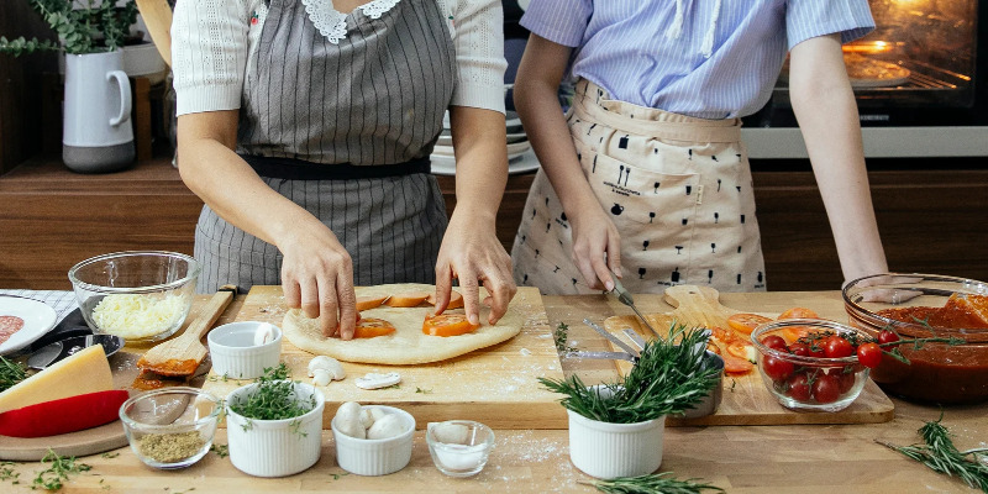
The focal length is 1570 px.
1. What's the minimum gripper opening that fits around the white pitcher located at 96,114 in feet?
0.4 feet
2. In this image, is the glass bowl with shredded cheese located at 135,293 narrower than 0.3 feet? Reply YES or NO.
NO
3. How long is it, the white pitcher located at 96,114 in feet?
0.7 feet
